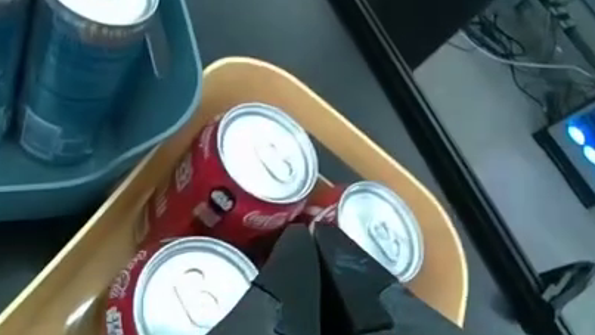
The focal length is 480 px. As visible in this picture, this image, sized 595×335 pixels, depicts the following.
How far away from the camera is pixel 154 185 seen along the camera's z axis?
269 mm

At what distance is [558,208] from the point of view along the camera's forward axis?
87.92 inches

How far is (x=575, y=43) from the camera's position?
271.5 centimetres

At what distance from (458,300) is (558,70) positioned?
2.892 meters

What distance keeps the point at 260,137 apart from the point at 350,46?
0.321 m

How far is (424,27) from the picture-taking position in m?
1.616

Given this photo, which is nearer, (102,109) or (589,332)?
(102,109)

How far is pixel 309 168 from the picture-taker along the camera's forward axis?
0.243 meters

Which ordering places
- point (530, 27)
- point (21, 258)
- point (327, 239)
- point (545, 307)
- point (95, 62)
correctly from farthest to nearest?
point (530, 27), point (545, 307), point (21, 258), point (95, 62), point (327, 239)

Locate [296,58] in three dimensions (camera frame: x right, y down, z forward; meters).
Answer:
(-0.002, -0.106, 0.466)

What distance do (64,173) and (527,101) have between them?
2703 millimetres

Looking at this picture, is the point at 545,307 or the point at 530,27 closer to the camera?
the point at 545,307

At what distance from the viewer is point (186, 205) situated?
23.7cm

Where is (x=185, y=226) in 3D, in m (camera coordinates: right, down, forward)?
(-0.058, 0.030, 0.241)

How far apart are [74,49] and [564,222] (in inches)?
93.64

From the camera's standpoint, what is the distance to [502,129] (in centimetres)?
229.8

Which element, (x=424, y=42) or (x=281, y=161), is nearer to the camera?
(x=281, y=161)

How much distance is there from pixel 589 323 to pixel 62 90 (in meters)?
2.218

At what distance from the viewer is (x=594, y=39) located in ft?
8.645

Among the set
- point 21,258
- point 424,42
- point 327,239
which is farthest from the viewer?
point 424,42

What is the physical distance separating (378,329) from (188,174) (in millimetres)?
186

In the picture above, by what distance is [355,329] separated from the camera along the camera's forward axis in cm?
6.5

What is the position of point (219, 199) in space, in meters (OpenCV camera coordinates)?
(-0.038, 0.015, 0.226)
